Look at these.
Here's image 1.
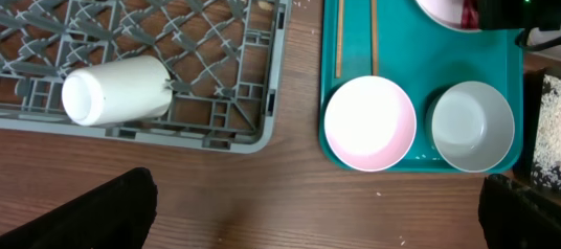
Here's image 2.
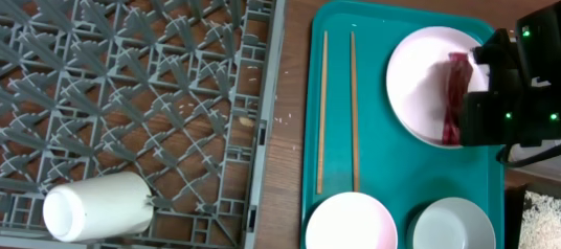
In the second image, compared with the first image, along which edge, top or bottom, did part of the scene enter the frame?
top

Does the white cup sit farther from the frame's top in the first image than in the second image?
no

